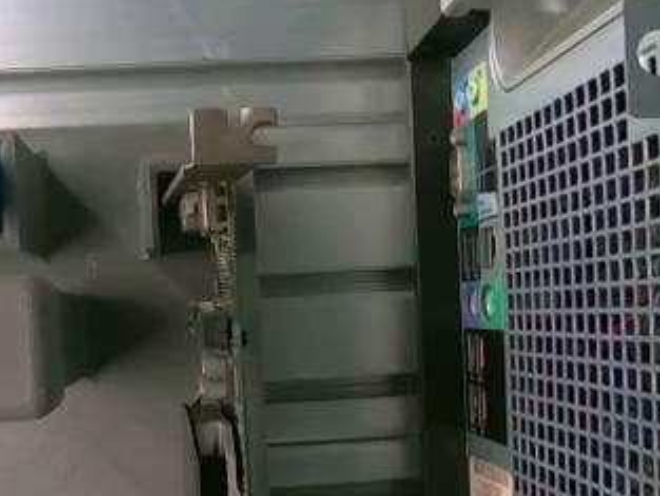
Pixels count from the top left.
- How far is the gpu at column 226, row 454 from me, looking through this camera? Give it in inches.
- 8.7 in
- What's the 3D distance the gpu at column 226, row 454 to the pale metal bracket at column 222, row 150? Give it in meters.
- 0.087 m
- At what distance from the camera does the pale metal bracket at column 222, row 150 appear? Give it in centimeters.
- 18.4 cm
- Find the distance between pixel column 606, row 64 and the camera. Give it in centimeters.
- 20.3 cm
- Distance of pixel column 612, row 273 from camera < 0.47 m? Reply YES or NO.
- YES
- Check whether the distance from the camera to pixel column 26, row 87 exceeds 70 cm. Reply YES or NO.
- NO
